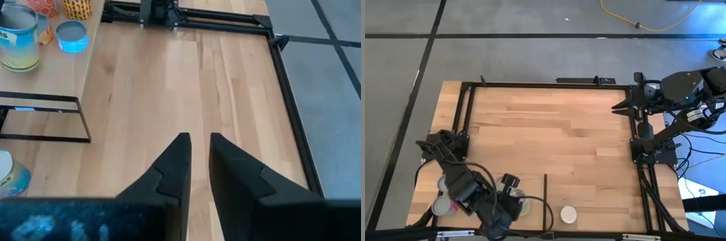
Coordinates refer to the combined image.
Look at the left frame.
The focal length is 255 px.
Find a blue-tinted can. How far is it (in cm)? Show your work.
Location: (71, 36)
Endpoints: (72, 20), (72, 53)
Size in the image = 53 - 20 = 33 px
Real size ~ 6.9 cm
Distance = focal length * real size / size in the image = 255 * 6.9 / 33 = 53.3 cm
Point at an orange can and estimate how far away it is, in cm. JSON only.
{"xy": [75, 0], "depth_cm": 53.5}
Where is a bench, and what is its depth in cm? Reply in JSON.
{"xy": [187, 78], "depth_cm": 72.1}
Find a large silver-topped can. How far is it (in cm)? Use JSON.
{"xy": [16, 35], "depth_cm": 41.0}
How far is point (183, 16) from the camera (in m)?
0.82
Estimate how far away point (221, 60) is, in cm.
77.4
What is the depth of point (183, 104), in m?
0.67
